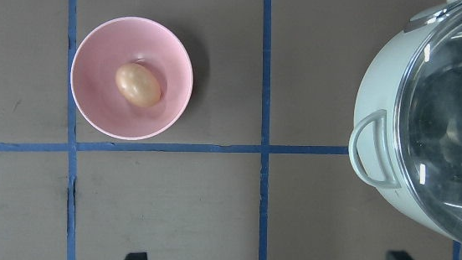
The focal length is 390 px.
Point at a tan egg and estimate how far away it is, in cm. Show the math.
Location: (137, 84)
Opposite edges: (120, 67), (155, 103)
Span in the image = √((155 - 120)² + (103 - 67)²) = 50 px
Actual span ≈ 5.8 cm
Depth = focal length × actual span / span in the image = 390 × 5.8 / 50 = 45.2 cm
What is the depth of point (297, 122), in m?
0.477
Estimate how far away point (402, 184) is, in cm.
35.6
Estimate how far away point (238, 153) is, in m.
0.479
